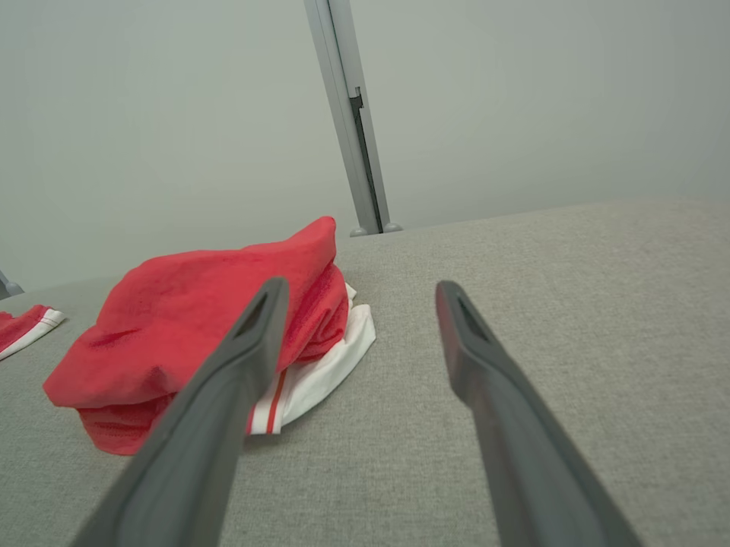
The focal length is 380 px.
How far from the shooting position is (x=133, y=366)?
0.662 feet

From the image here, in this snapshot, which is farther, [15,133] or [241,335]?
[15,133]

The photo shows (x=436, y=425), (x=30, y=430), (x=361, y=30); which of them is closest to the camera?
(x=436, y=425)

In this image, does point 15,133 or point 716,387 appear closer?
point 716,387

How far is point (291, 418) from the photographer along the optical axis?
0.714 feet

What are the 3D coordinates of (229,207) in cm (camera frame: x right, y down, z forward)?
(-27.8, -13.8, 76.0)

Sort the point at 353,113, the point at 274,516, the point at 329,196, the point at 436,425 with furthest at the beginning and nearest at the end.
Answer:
1. the point at 329,196
2. the point at 353,113
3. the point at 436,425
4. the point at 274,516

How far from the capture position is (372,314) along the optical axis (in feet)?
0.996

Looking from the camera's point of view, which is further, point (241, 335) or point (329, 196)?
point (329, 196)

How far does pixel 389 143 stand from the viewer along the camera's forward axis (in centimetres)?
65.4

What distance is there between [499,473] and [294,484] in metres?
0.166

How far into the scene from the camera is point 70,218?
82.6 cm

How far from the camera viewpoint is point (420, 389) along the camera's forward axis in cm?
23.1

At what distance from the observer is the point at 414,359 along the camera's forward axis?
0.252 metres

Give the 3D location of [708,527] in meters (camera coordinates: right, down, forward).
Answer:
(0.144, 0.107, 0.145)

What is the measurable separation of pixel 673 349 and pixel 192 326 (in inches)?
11.41

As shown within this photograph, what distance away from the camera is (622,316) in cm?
24.9

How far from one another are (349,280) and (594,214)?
0.883ft

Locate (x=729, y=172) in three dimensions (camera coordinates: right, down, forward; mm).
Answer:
(620, -171, 597)

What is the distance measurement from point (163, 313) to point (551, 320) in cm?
25.5

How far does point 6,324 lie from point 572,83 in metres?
0.817

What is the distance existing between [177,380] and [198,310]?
0.042m

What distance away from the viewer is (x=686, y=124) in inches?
22.46
